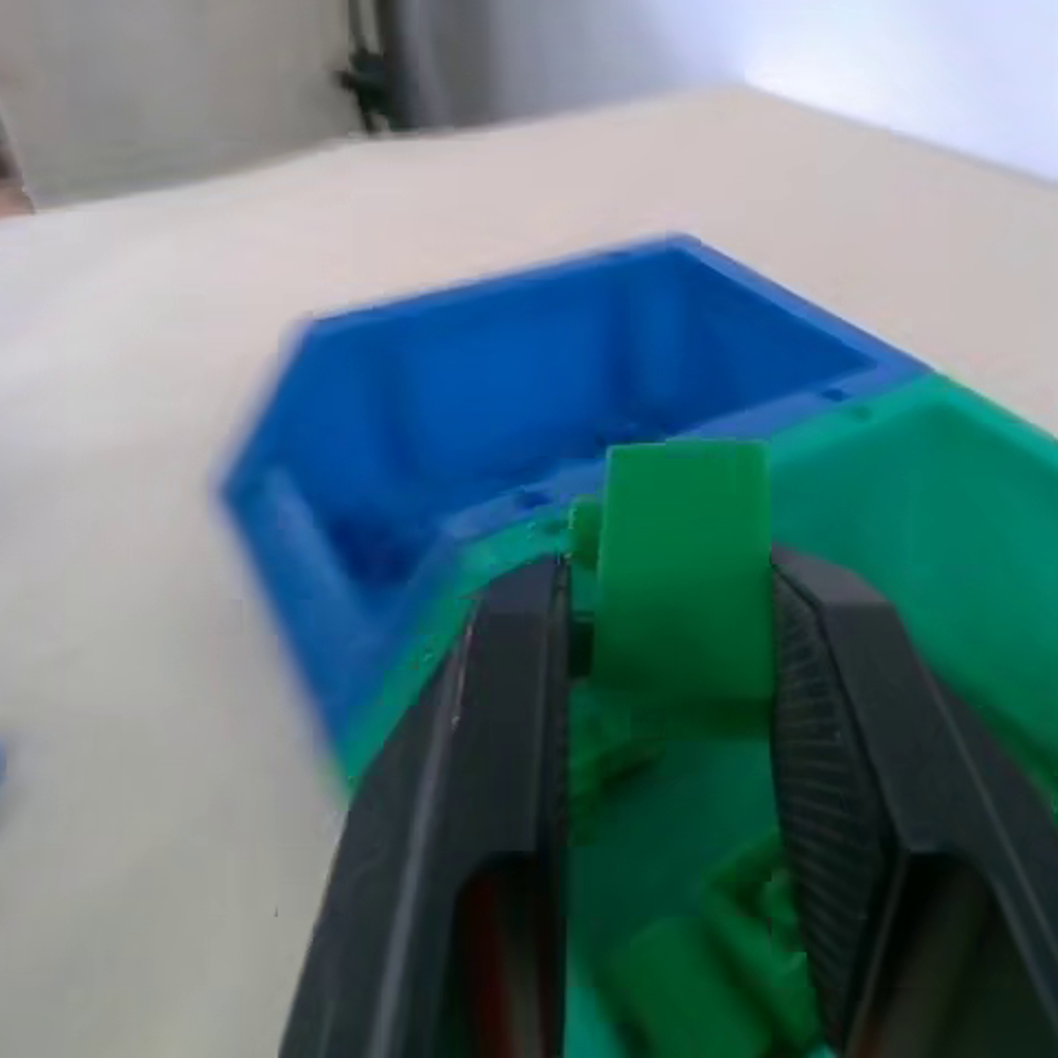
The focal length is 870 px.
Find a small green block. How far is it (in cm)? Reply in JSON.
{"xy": [686, 569], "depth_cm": 9.0}
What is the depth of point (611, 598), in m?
0.090
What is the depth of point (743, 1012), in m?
0.155
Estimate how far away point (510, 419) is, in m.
0.298
